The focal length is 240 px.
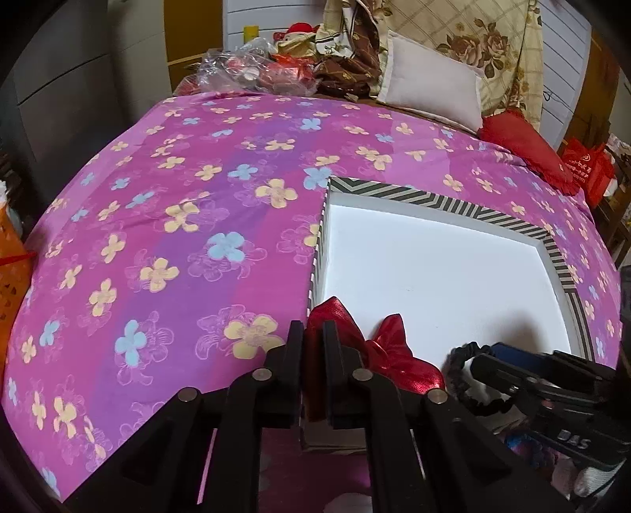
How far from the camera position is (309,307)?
0.14m

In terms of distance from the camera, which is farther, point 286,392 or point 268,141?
point 268,141

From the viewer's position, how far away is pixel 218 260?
20.6cm

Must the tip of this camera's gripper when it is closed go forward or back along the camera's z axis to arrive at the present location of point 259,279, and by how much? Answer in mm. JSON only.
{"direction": "forward", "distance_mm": 68}

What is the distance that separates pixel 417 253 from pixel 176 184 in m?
0.31

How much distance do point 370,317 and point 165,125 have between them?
541 mm

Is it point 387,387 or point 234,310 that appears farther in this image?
point 234,310

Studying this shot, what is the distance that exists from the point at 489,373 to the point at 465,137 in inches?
23.12

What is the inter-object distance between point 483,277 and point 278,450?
245 millimetres

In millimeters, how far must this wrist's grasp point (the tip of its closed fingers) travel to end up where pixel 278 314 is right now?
59

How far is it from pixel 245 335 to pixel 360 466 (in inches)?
4.95

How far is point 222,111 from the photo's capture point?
443mm

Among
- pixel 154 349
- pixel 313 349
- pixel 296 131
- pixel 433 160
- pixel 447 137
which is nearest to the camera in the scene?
pixel 313 349

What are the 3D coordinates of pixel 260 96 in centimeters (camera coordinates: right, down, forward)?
(-15.2, -46.4, 53.7)

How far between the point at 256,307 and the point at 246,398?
12.2 centimetres

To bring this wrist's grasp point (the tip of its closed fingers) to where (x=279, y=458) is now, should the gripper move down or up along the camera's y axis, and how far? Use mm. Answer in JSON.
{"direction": "down", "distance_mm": 90}

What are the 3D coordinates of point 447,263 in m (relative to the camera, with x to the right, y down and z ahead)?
(0.132, -0.001, 0.219)

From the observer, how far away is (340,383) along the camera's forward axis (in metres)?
0.07

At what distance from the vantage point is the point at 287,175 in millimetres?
288

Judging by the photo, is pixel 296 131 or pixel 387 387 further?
pixel 296 131

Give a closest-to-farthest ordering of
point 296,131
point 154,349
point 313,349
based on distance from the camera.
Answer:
point 313,349 → point 154,349 → point 296,131

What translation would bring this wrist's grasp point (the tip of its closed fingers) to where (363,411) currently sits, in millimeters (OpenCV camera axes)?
(15, 11, -66)

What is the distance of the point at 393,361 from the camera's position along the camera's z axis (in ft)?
0.45

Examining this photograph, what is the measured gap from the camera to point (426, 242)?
23.4 centimetres

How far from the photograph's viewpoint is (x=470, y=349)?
152mm

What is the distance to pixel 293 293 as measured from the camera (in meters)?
0.19

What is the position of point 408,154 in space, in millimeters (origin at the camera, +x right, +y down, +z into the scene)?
(145, -174, 332)
